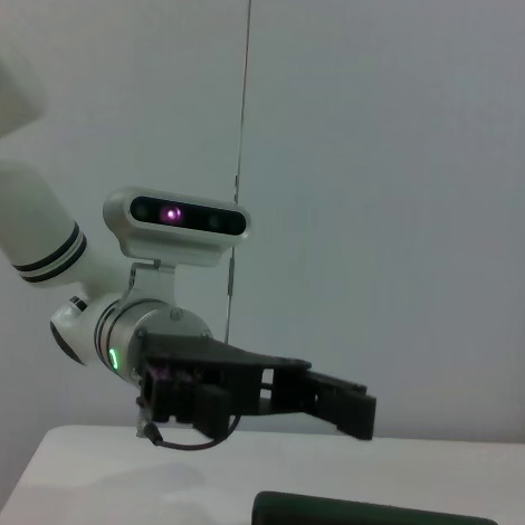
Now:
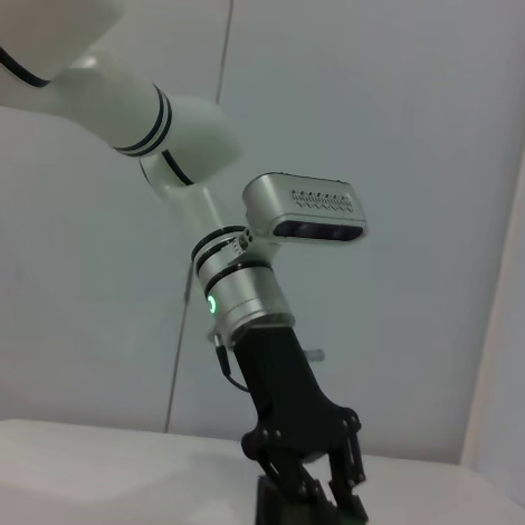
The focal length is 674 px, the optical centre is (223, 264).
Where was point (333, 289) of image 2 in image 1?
[383, 271]
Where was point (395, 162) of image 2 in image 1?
[440, 131]
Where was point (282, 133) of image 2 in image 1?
[315, 111]
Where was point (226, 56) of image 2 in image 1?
[250, 36]
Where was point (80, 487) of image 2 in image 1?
[133, 495]
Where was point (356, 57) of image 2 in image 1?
[389, 23]
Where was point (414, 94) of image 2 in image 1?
[456, 56]
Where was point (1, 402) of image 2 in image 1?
[52, 410]
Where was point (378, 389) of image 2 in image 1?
[439, 372]
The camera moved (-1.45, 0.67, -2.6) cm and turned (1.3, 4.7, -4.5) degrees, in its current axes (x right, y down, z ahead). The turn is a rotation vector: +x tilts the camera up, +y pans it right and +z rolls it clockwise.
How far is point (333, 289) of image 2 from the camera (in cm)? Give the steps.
Same point in image 1: (383, 271)
Lens distortion: small
Corrected for the turn = (383, 271) rotated by (-1.3, -4.7, 4.5) degrees = (324, 296)
Disparity in x = 324 - 333 = -9 px, too small to triangulate
Estimated depth ≈ 73.4 cm
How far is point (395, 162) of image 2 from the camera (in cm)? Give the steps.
Same point in image 1: (440, 131)
Lens distortion: small
Corrected for the turn = (440, 131) rotated by (-1.3, -4.7, 4.5) degrees = (389, 164)
Disparity in x = 389 - 395 = -6 px, too small to triangulate
Estimated depth ≈ 73.0 cm
